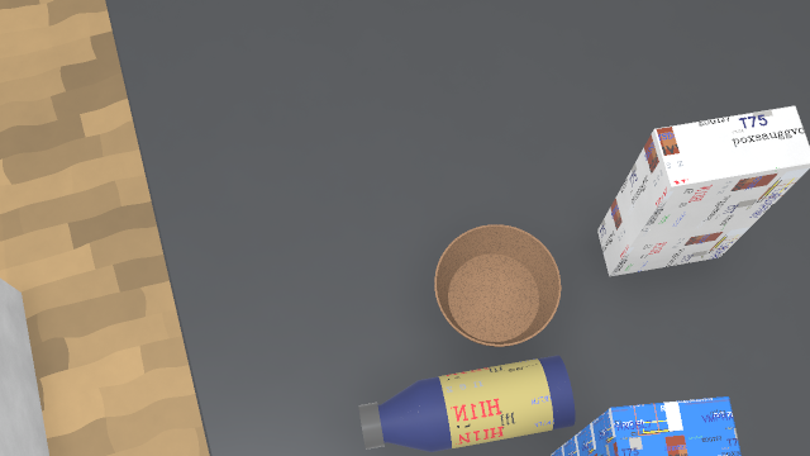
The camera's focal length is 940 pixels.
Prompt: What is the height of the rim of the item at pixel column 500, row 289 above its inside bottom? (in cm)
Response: About 4cm.

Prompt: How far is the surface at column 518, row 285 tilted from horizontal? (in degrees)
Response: About 0 deg.

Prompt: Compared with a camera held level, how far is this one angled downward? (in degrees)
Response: About 70 deg.

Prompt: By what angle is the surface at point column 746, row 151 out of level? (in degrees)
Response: About 0 deg.

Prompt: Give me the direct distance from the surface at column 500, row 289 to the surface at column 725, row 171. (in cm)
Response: About 21cm.

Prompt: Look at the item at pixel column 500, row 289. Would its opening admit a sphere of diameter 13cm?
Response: No.

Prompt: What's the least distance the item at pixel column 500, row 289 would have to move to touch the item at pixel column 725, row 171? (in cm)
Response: About 4cm.

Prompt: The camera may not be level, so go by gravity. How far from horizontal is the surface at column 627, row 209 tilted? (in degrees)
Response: About 90 deg.

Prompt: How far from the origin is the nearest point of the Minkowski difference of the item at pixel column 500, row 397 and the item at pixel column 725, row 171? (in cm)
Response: About 8cm.

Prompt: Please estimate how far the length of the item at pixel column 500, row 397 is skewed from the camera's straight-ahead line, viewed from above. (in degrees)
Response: About 81 deg.

